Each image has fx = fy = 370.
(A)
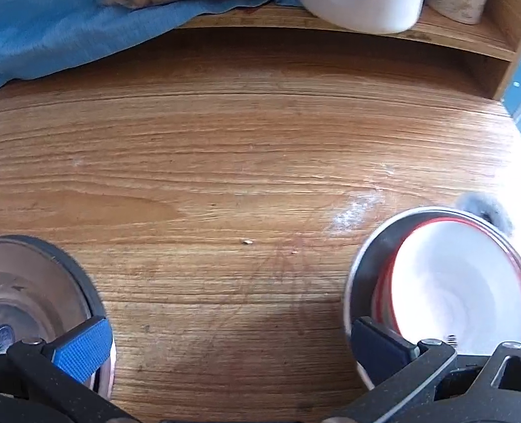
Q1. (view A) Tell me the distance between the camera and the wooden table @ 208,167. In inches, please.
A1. 10.8 inches

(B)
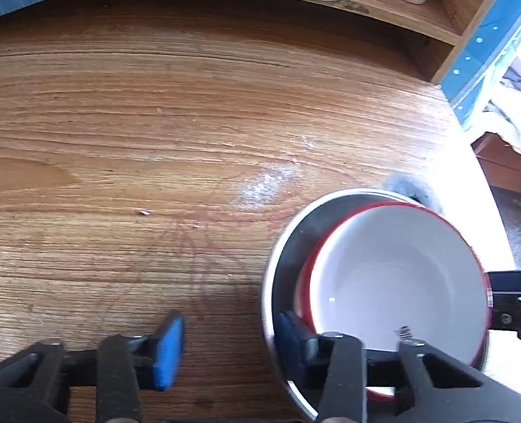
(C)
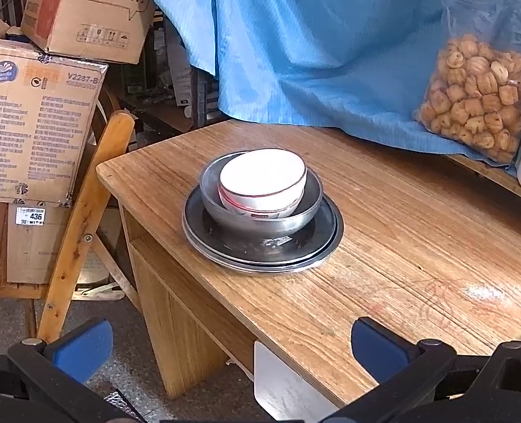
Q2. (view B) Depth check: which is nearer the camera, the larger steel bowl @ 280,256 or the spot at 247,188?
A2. The larger steel bowl @ 280,256

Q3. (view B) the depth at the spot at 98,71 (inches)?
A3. 10.0 inches

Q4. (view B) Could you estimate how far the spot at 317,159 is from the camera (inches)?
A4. 10.1 inches

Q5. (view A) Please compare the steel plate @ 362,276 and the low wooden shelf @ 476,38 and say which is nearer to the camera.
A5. The steel plate

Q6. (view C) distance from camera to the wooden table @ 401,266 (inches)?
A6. 14.8 inches

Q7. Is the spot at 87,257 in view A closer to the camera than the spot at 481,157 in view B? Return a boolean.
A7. True

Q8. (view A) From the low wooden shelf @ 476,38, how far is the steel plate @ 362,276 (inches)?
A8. 11.4 inches

